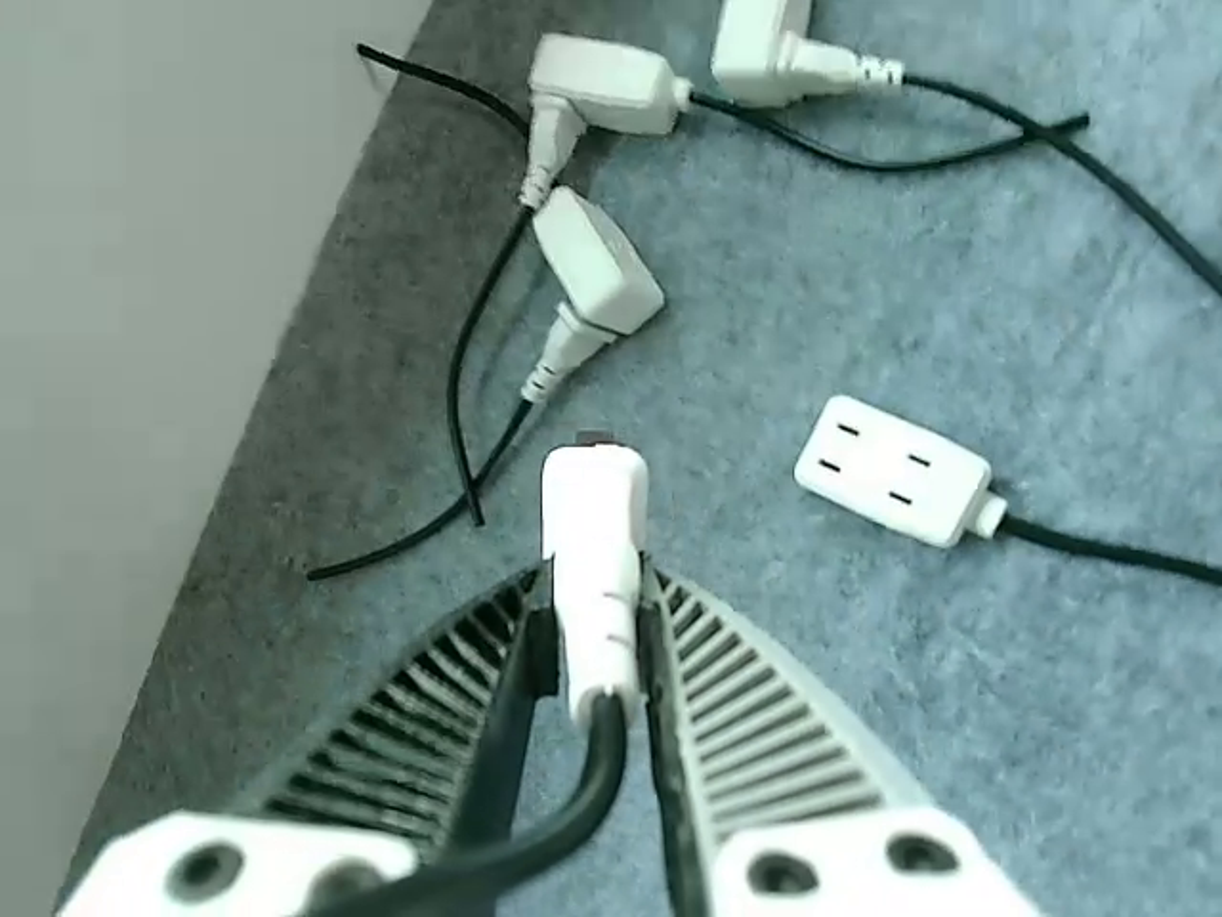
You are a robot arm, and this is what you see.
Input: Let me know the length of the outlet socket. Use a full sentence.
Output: End to end, the outlet socket spans about 2.2 inches.
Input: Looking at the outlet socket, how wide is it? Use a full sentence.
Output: A grasp on the outlet socket requires a jaw opening of about 1.2 inches.
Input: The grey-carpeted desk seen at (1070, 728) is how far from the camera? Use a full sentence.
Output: The grey-carpeted desk appears at a camera distance of 9.3 inches.
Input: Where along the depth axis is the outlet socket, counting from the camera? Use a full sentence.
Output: The z-distance from the camera to the outlet socket is 9.7 inches.
